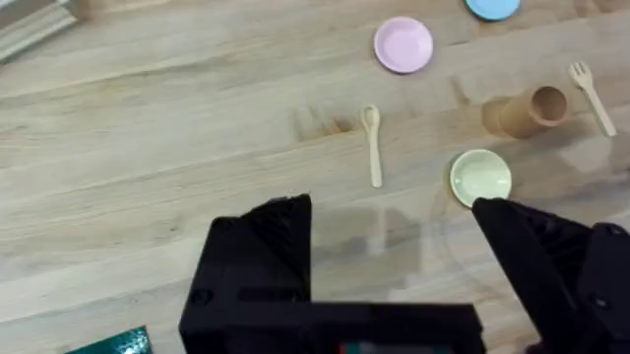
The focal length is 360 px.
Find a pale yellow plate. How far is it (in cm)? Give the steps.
Location: (479, 177)
Edge pixels: (450, 183), (509, 169)
Span in pixels = √((509 - 450)² + (183 - 169)²) = 61 px
True span ≈ 8.0 cm
Distance from the camera = focal length · true span / span in pixels = 360 · 8.0 / 61 = 47.2 cm
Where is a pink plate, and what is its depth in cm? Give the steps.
Location: (404, 39)
Edge pixels: (374, 45), (432, 45)
Span in pixels = 432 - 374 = 58 px
True span ≈ 7.9 cm
Distance from the camera = focal length · true span / span in pixels = 360 · 7.9 / 58 = 49.0 cm
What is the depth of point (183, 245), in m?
0.44
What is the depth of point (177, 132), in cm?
46.1
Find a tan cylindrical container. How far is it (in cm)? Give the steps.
Location: (533, 113)
Edge pixels: (524, 92), (541, 132)
Span in pixels = √((541 - 524)² + (132 - 92)²) = 43 px
True span ≈ 5.4 cm
Distance from the camera = focal length · true span / span in pixels = 360 · 5.4 / 43 = 45.2 cm
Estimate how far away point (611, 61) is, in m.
0.50
